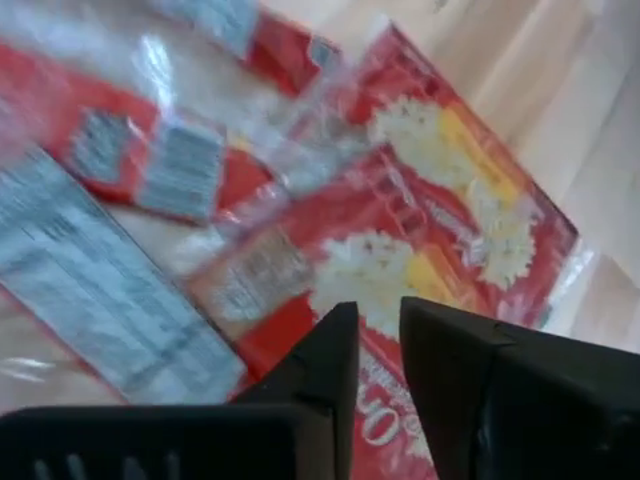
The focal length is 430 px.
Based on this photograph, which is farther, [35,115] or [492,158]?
[492,158]

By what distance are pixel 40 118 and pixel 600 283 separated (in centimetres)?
31.2

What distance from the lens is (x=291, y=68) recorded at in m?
0.20

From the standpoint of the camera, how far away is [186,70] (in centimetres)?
17.9

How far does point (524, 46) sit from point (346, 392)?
0.939ft

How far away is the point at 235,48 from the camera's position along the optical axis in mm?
188

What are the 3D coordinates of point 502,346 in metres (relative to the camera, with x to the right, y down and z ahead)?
(0.029, 0.017, 0.067)

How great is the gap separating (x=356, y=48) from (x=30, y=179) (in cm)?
16.1

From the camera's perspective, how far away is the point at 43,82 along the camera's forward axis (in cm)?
16.0

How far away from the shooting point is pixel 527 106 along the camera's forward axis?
27.1 cm

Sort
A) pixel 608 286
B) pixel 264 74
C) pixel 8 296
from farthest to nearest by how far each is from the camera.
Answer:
pixel 608 286
pixel 264 74
pixel 8 296

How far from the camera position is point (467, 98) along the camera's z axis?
25.3cm

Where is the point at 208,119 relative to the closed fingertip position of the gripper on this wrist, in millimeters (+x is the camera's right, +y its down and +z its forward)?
(-61, -71, 73)

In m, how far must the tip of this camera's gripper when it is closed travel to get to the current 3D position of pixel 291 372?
0.04

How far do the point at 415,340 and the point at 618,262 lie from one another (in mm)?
268

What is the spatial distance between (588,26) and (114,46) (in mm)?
321

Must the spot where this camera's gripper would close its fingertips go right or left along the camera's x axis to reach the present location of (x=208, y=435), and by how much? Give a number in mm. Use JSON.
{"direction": "left", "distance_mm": 24}

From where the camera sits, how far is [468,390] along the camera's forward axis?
61mm

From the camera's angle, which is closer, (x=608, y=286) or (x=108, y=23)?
(x=108, y=23)

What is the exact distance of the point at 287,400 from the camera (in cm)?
6.1

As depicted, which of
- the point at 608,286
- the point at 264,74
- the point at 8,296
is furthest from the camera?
the point at 608,286

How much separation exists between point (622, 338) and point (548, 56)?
0.635 feet

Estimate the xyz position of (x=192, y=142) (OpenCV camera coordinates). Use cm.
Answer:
(-5.2, -4.0, 17.8)

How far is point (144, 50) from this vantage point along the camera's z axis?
0.17m

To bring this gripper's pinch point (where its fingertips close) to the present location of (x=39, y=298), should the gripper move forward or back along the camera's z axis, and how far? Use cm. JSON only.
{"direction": "forward", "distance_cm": 3.9}

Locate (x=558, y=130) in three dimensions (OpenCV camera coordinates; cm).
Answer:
(15.7, -7.3, 27.8)

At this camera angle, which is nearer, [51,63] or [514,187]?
[51,63]
